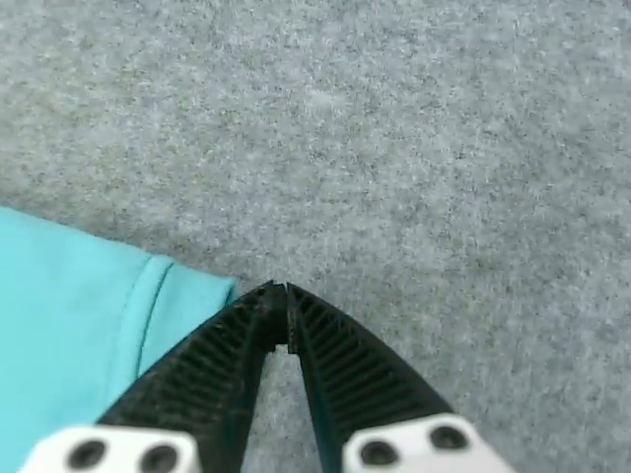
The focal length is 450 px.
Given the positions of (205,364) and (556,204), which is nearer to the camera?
(205,364)

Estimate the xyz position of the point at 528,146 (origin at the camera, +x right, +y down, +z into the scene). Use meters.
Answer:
(0.089, -0.034, 0.182)

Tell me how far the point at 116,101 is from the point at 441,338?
155 millimetres

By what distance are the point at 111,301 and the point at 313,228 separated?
0.075 metres

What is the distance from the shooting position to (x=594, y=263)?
0.569 feet

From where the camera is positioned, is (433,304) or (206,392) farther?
(433,304)

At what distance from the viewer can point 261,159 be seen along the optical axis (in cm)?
17.6

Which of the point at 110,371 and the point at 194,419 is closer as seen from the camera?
the point at 194,419

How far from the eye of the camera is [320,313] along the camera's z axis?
0.121 meters

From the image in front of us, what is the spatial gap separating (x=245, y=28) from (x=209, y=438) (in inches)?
6.43

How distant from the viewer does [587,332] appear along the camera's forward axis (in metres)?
0.168

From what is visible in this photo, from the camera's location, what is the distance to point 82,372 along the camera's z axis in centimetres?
14.5

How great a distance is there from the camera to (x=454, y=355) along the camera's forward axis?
0.163 m

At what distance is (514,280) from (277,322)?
9.8 centimetres

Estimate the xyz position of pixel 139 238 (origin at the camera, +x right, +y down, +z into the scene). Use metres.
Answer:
(-0.063, 0.003, 0.168)

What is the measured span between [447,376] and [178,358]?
0.336 ft

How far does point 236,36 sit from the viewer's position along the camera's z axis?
7.35 inches

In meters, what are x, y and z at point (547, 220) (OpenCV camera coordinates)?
(0.093, -0.004, 0.176)

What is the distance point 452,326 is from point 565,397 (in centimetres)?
4.8

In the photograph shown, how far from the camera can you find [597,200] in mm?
179

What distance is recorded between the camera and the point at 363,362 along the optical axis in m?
0.100
